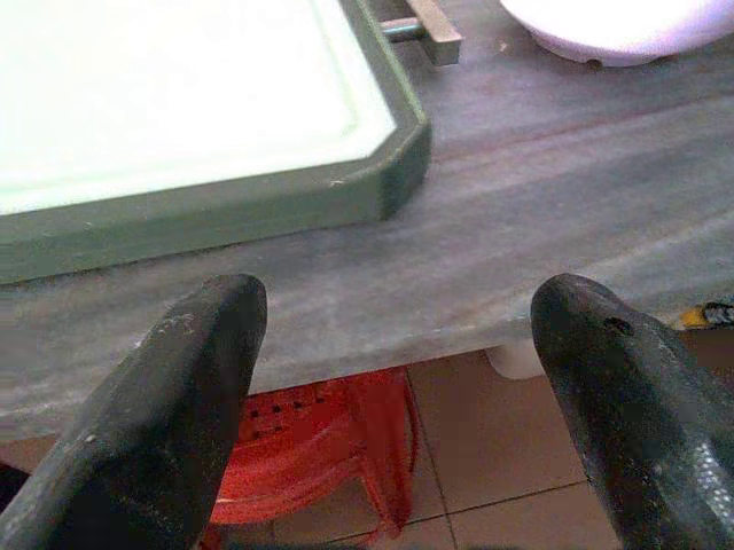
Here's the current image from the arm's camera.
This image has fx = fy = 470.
How much is the distance from pixel (381, 423) to pixel (451, 65) (centimeters)? Reply in plain English.
Around 31.9 cm.
Can you tell how far pixel (49, 331) is from the camera (centimeters)? Reply in plain English.
Looks like 12.3 cm.
i need the depth for pixel (451, 65)
I need it in centimeters. Reply in plain English.
19.4 cm, roughly.
How far from the camera would you say pixel (381, 423) is (centimeters)? Reply in plain English.
I'd say 42.2 cm.
How far does the camera sit from pixel (485, 246) (centimeters)? Reply in plain English.
Close to 13.7 cm.
